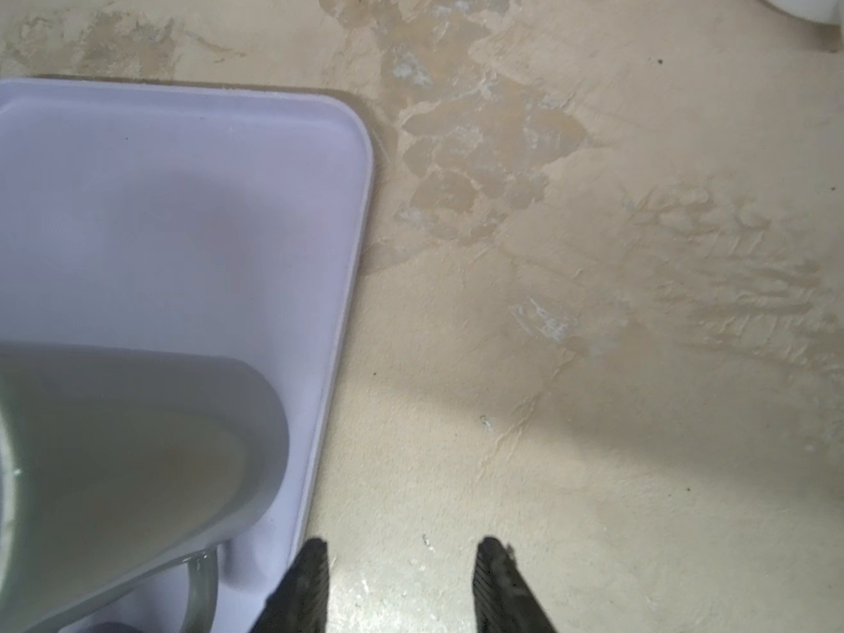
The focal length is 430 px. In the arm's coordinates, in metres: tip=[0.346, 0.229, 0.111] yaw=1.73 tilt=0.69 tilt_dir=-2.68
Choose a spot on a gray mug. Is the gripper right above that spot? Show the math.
Gray mug: pixel (11, 476)
Spot straight below the gripper: (448, 490)
Offset right in the image ≈ -0.082 m
Offset up in the image ≈ 0.019 m
Image right, in the arm's axes = (cos(yaw), sin(yaw)) = (cos(1.73), sin(1.73)) = (-0.159, 0.987)
Image up, in the arm's axes = (-sin(yaw), cos(yaw)) = (-0.987, -0.159)
Move = offset right × image right + offset up × image up = -0.082 × (-0.159, 0.987) + 0.019 × (-0.987, -0.159) = (-0.006, -0.084) m
New position = tip + move = (0.346, 0.229) + (-0.006, -0.084) = (0.340, 0.145) m
Length of the move = √((-0.006)² + (-0.084)²) = 0.084 m
Lined up (within 0.02 m)? 0.084 ≥ 0.02, so no
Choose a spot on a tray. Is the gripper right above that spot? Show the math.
Tray: pixel (143, 215)
Spot straight below the gripper: (448, 490)
Offset right in the image ≈ -0.163 m
Offset up in the image ≈ 0.129 m
Image right, in the arm's axes = (cos(yaw), sin(yaw)) = (cos(1.73), sin(1.73)) = (-0.159, 0.987)
Image up, in the arm's axes = (-sin(yaw), cos(yaw)) = (-0.987, -0.159)
Move = offset right × image right + offset up × image up = -0.163 × (-0.159, 0.987) + 0.129 × (-0.987, -0.159) = (-0.101, -0.181) m
New position = tip + move = (0.346, 0.229) + (-0.101, -0.181) = (0.245, 0.048) m
Length of the move = √((-0.101)² + (-0.181)²) = 0.207 m
Lined up (within 0.02 m)? 0.207 ≥ 0.02, so no
